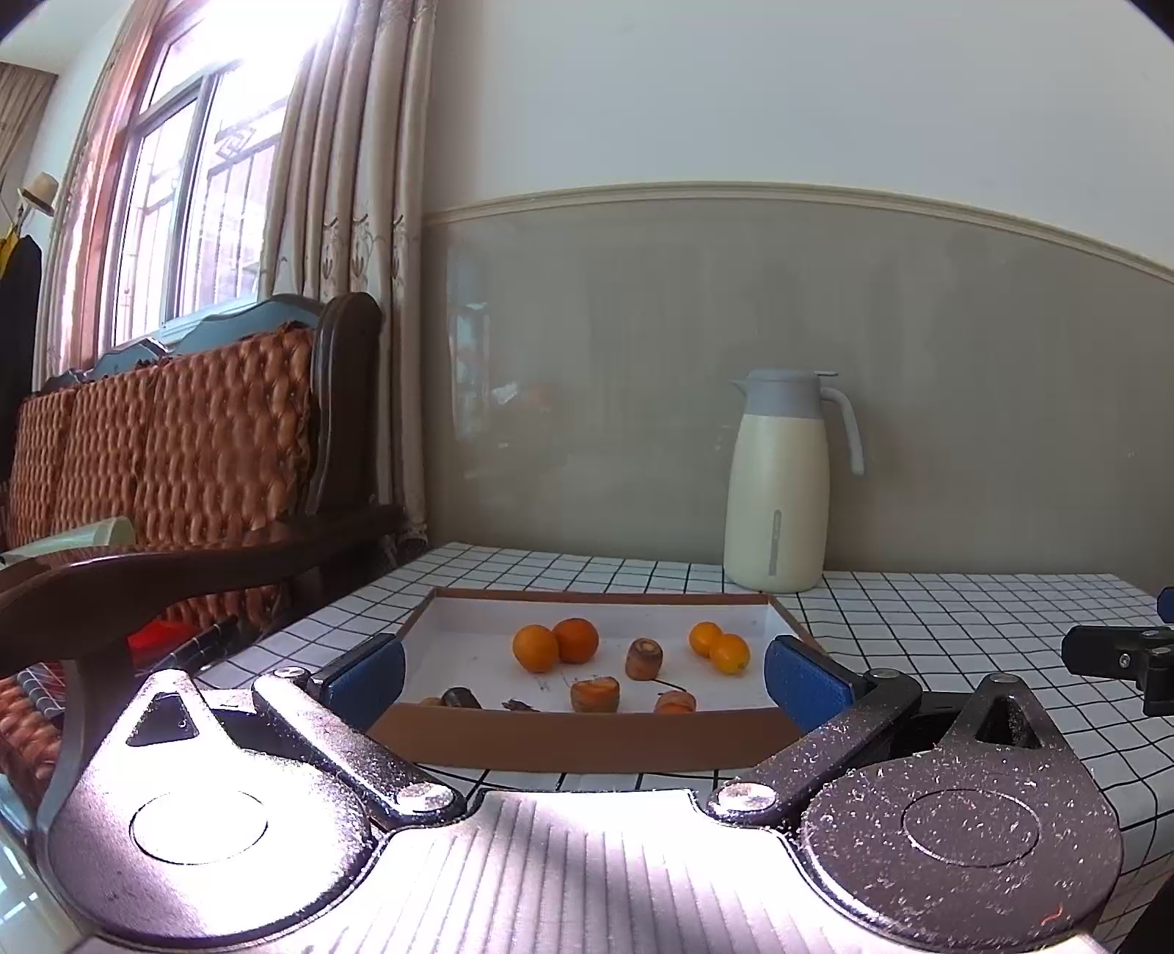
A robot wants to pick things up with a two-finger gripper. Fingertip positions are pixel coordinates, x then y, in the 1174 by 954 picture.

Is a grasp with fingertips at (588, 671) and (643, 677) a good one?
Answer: No

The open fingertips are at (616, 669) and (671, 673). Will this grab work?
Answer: Yes

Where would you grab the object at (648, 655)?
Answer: [[608, 671], [678, 667]]

